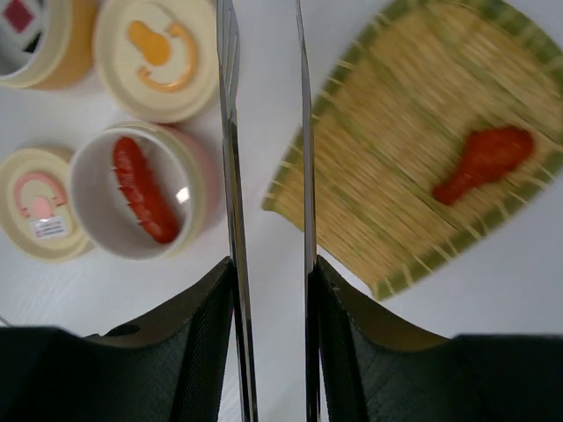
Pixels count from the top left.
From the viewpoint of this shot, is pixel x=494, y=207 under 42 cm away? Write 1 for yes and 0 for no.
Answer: 1
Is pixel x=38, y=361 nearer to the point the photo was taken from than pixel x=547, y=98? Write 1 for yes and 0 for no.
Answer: 1
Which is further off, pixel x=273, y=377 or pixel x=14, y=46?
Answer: pixel x=273, y=377
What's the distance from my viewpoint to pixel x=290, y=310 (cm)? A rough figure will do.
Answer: 33
